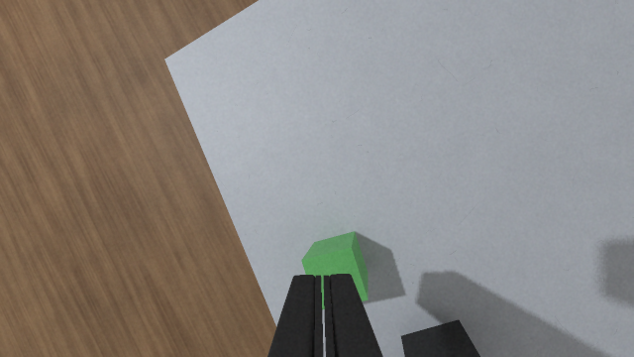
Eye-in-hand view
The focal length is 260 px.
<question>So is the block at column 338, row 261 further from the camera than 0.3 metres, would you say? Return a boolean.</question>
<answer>False</answer>
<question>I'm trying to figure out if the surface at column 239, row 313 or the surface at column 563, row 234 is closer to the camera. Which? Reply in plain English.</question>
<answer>For the surface at column 239, row 313 versus the surface at column 563, row 234, closer to the camera is the surface at column 563, row 234.</answer>
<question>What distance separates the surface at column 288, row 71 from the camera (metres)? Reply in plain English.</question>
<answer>The surface at column 288, row 71 has a depth from the camera of 0.173 metres.</answer>
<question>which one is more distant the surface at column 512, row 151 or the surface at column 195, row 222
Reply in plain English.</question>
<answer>When the surface at column 512, row 151 and the surface at column 195, row 222 are compared by camera distance, the farther is the surface at column 195, row 222.</answer>
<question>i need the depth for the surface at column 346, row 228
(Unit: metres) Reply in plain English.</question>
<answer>Along the camera's viewing axis, the surface at column 346, row 228 is 0.170 metres out.</answer>
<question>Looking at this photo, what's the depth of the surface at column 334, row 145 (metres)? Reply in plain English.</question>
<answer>From where the picture was taken, the surface at column 334, row 145 is about 0.169 metres away.</answer>
